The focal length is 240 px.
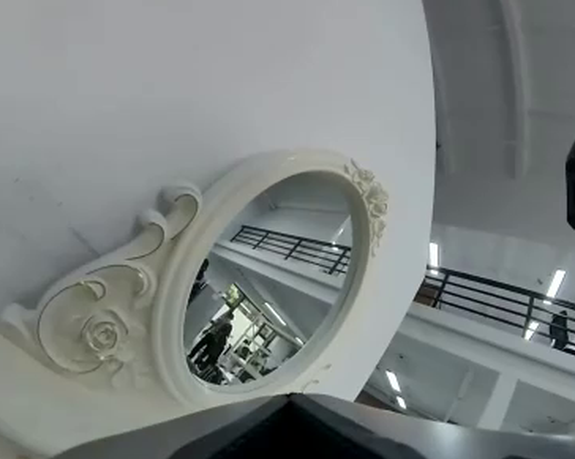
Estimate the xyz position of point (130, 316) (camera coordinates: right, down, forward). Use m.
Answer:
(-0.225, 0.116, 0.289)

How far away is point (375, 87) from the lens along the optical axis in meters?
0.696

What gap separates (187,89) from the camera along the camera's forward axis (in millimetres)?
356

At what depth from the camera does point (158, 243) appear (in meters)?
0.309

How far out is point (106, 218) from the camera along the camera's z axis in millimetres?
305

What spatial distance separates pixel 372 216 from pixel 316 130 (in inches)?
10.90

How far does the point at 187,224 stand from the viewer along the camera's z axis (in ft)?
1.080

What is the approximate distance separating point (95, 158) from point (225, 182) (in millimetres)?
195

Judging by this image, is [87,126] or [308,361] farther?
[308,361]

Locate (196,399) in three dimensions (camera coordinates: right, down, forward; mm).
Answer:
(-169, 302, 349)

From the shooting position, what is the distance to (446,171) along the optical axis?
4641mm

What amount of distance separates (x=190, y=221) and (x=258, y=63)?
337mm

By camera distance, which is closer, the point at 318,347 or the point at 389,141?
the point at 318,347

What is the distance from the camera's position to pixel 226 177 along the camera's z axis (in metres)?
0.389

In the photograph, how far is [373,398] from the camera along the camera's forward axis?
210.81 inches

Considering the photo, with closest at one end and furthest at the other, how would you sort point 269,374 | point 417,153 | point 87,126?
point 87,126, point 269,374, point 417,153

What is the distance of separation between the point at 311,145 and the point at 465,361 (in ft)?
10.861

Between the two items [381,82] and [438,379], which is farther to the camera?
[438,379]

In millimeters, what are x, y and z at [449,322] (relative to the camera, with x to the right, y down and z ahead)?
(2104, 1142, 2561)

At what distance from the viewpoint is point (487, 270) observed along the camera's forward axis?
433.2 cm

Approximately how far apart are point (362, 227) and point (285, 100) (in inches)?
15.45

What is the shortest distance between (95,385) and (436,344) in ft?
11.031

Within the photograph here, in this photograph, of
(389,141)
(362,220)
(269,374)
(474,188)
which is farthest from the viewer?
(474,188)
